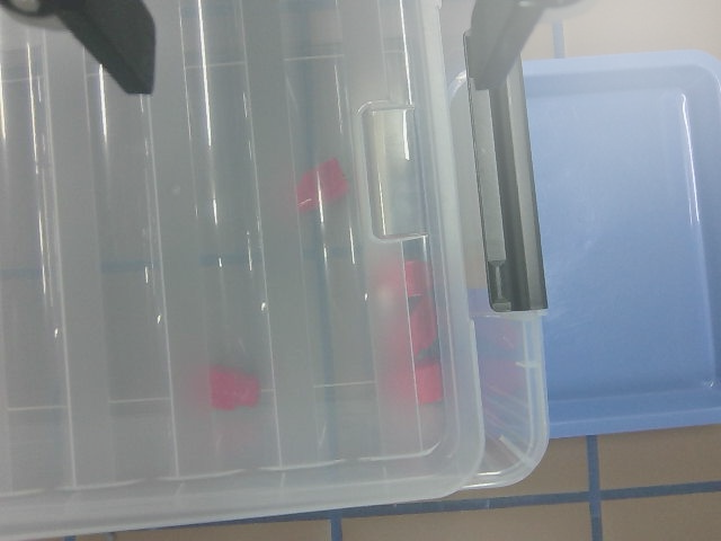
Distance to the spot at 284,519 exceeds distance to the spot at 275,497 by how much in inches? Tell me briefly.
Depth difference is 7.8in.
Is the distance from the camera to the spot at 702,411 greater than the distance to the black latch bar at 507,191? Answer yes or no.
Yes
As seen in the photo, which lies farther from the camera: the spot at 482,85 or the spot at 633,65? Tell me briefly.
Looks like the spot at 633,65.
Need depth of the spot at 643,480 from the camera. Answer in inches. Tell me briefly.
About 18.7in.
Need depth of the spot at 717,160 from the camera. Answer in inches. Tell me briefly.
Roughly 18.3in from the viewpoint.
